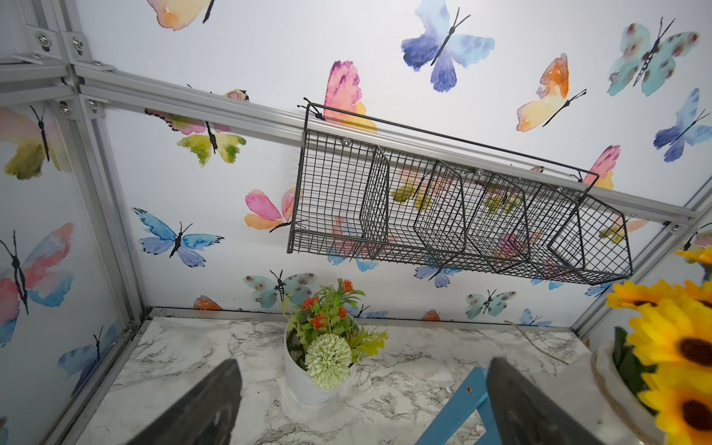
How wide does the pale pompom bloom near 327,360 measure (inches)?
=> 2.4 inches
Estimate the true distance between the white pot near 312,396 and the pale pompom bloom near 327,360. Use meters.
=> 0.110 meters
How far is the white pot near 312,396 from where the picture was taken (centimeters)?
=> 39.6 centimeters
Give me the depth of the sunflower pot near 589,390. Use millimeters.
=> 178 millimeters
